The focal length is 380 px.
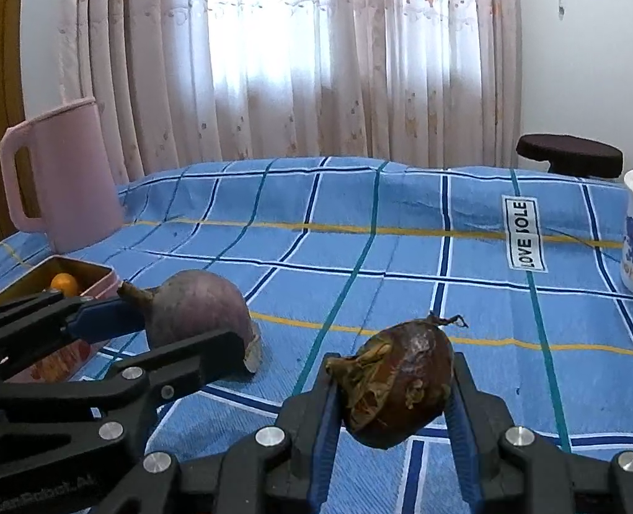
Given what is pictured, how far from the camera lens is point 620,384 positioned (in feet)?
0.534

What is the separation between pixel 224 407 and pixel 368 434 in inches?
5.71

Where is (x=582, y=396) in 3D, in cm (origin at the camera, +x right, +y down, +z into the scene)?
(14.6, 8.0, 16.5)

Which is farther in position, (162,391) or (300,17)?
(300,17)

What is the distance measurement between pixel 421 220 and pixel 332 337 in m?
0.181

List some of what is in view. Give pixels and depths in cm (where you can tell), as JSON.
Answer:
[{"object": "wrinkled brown fruit", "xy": [398, 381], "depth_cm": 9.0}, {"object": "tin", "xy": [95, 276]}, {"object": "pink jug", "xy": [61, 174]}]

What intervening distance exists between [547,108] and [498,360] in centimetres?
244.1

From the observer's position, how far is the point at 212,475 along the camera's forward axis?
0.236 feet

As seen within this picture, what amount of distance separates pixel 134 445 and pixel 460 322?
0.720 ft

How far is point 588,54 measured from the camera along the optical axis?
5.306 ft

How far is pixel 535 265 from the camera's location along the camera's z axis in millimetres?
305

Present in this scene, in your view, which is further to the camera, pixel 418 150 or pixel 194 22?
pixel 418 150

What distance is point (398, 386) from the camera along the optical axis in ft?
0.293

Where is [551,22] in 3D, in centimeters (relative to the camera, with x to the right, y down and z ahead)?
(137.8, -151.0, 170.8)

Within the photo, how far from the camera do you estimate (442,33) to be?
161.1 centimetres

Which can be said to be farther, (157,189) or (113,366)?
(157,189)

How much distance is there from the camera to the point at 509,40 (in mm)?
1826

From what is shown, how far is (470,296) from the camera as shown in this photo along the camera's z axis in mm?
275
